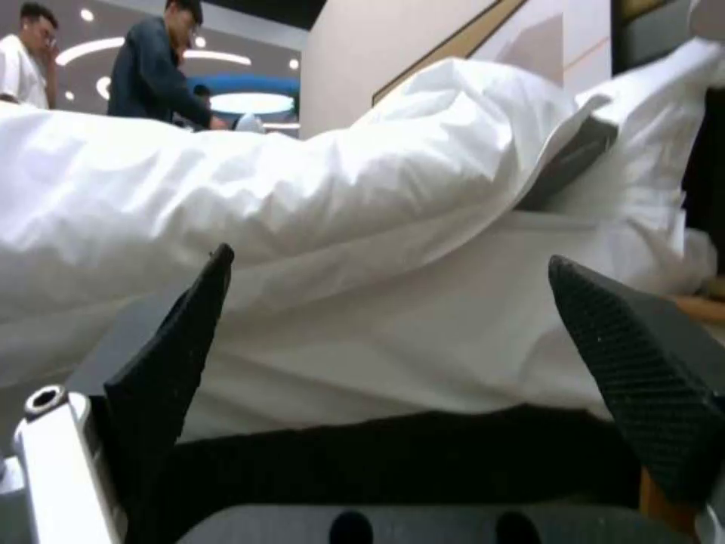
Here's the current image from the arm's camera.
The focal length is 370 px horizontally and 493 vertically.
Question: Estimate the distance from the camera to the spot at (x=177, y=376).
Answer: 92 mm

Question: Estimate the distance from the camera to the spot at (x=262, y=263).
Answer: 314 mm

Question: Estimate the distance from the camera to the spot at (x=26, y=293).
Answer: 251 mm

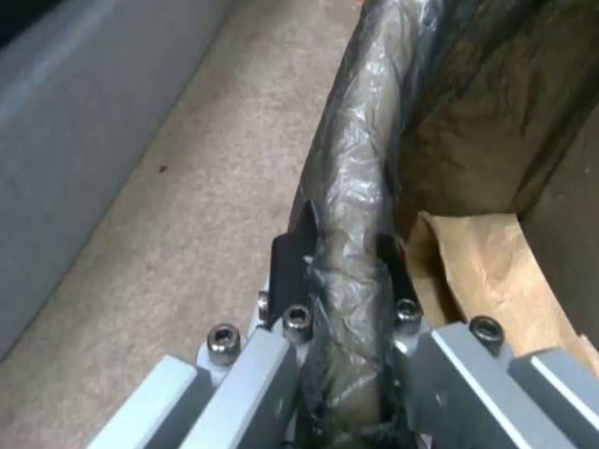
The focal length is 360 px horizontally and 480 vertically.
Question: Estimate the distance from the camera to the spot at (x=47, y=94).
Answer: 290 mm

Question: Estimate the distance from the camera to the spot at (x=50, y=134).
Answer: 300 mm

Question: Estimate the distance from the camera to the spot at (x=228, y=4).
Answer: 557 mm

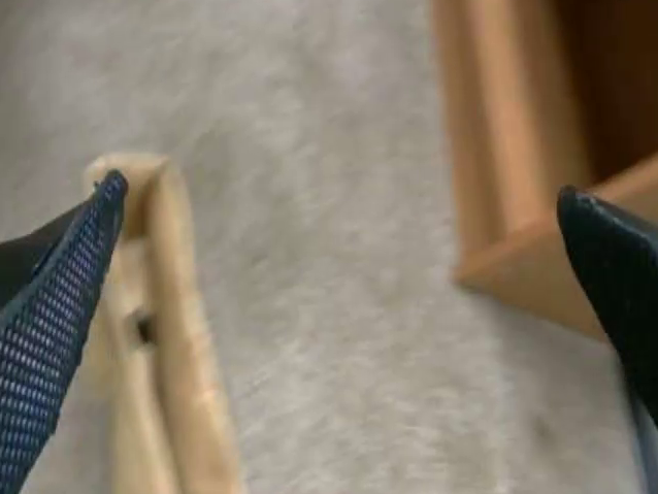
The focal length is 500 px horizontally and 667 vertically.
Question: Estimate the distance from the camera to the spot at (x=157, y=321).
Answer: 230 mm

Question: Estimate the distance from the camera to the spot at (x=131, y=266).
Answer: 234 mm

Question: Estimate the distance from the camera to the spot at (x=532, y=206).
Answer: 426 mm

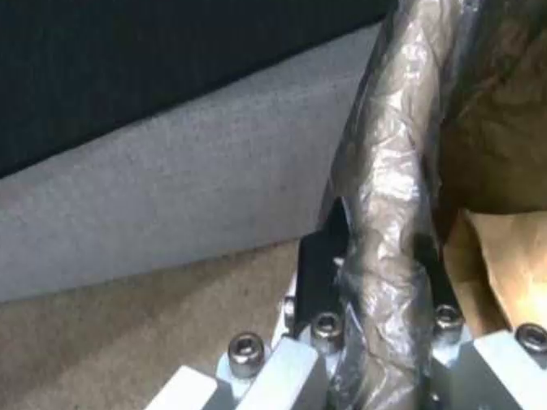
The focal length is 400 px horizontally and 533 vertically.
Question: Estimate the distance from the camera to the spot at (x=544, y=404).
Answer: 65 mm

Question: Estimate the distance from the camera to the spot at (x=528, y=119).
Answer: 199 mm

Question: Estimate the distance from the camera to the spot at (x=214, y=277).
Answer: 413 mm

